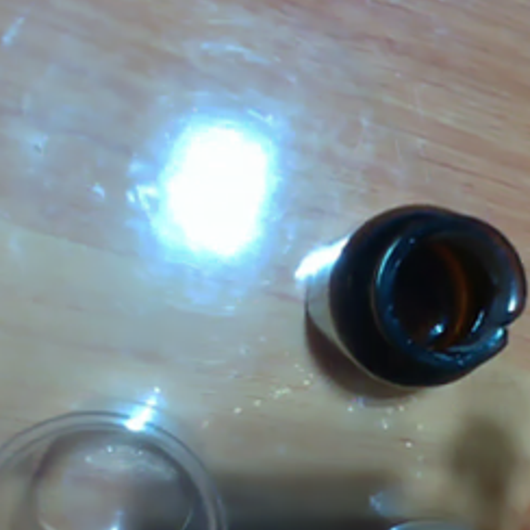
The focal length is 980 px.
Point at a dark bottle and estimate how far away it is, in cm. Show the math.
Position in the image: (415, 298)
Endpoints: (356, 362), (491, 227)
Size in the image = √((491 − 356)² + (362 − 227)²) = 191 px
Physical size ≈ 5.5 cm
Distance = focal length × physical size / size in the image = 980 × 5.5 / 191 = 28.2 cm
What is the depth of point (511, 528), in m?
0.376
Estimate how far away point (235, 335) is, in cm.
35.8
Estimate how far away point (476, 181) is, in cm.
36.8
